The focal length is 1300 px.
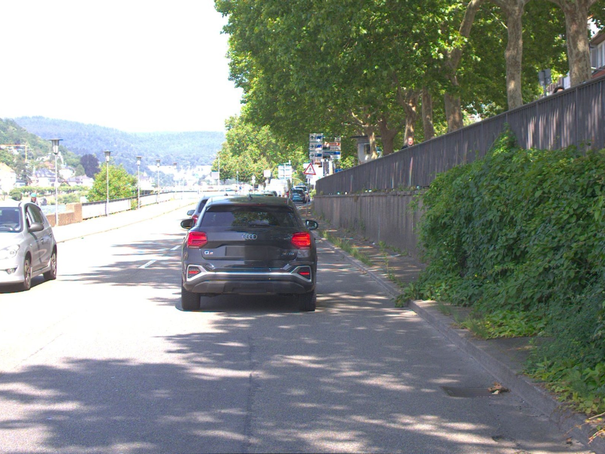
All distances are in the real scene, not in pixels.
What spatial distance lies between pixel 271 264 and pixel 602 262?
19.6ft

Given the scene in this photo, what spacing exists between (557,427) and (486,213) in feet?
25.3

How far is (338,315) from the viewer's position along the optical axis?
16.7 m

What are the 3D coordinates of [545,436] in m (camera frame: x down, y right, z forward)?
(1.38, 1.61, 8.60)

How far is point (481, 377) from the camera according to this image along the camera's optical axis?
1127 centimetres

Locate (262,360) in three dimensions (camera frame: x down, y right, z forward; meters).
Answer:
(1.25, -0.37, 12.20)

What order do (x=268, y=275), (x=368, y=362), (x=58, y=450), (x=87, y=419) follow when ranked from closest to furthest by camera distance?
(x=58, y=450) < (x=87, y=419) < (x=368, y=362) < (x=268, y=275)

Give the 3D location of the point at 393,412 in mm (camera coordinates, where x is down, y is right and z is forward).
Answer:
(1346, 662, 9501)

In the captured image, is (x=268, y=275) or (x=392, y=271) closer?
(x=268, y=275)

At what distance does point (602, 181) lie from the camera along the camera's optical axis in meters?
11.3

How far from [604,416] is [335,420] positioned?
1.93 metres

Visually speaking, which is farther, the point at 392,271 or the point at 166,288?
the point at 392,271

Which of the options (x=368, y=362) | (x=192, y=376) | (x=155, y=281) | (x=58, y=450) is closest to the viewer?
(x=58, y=450)

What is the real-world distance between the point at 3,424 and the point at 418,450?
2767mm

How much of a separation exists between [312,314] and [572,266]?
5.63 m

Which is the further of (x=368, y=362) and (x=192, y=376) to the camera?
(x=368, y=362)

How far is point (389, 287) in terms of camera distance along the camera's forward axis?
847 inches

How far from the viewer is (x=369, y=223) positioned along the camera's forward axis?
43827 millimetres

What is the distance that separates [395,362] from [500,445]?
3980 mm

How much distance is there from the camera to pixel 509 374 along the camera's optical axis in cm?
1089

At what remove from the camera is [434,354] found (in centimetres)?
1295

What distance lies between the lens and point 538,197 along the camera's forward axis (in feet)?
43.5

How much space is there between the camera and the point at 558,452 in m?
8.07
